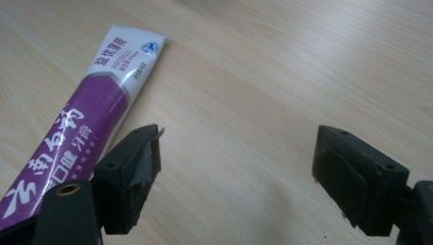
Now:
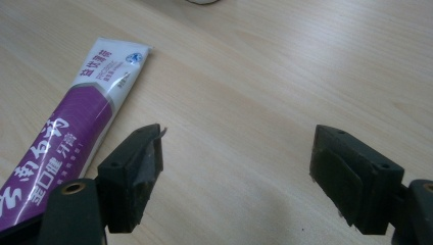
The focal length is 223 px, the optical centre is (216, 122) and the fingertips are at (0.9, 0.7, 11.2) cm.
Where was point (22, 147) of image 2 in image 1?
[34, 137]
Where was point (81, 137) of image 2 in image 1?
[96, 130]
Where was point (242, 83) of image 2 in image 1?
[261, 78]
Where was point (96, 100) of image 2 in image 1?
[111, 91]
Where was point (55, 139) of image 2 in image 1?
[70, 131]
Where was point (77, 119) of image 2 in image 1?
[92, 111]
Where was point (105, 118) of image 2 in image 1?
[120, 111]
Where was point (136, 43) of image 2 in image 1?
[152, 32]
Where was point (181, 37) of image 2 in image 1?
[198, 27]
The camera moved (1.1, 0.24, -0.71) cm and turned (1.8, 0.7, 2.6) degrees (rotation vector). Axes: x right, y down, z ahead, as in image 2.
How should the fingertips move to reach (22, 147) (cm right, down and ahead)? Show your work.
In image 1: (34, 137)
Lens distortion: small
With the camera's turn undone = (34, 137) rotated by (-1.8, -0.7, -2.6) degrees = (30, 153)
Parallax in x = 30 − 22 = 8 px, too small to triangulate
Depth ≈ 14.7 cm
Right of the camera = (x − centre x) × depth ÷ focal length = (22 − 216) × 14.7 ÷ 223 = -12.8 cm
Down from the camera = (y − centre y) × depth ÷ focal length = (147 − 122) × 14.7 ÷ 223 = 1.6 cm
From the fingertips = (right, down, depth) − fingertips = (-12.8, 1.6, 14.7) − (0.9, 0.7, 11.2) = (-13.7, 0.9, 3.5) cm
Would closing now pinch that exact spot? no
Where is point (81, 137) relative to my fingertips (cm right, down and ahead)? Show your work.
In image 1: (96, 130)
Lens distortion: small
With the camera's turn undone = (96, 130) rotated by (-1.8, -0.7, -2.6) degrees = (93, 143)
Parallax in x = 93 − 81 = 12 px
Pixels from centre = 93 − 216 = -123 px
Depth = (focal length × move right − pixels from centre × move ahead) ÷ parallax = (223 × 1.1 − (-123) × (-0.71)) ÷ 12 = (245.3 − 87.33) ÷ 12 = 157.97 ÷ 12 = 13.2 cm
Right of the camera = (x − centre x) × depth ÷ focal length = (81 − 216) × 13.2 ÷ 223 = -8.0 cm
Down from the camera = (y − centre y) × depth ÷ focal length = (137 − 122) × 13.2 ÷ 223 = 0.9 cm
From the fingertips = (right, down, depth) − fingertips = (-8.0, 0.9, 13.2) − (0.9, 0.7, 11.2) = (-8.9, 0.2, 2.0) cm
Would closing now pinch that exact spot? no
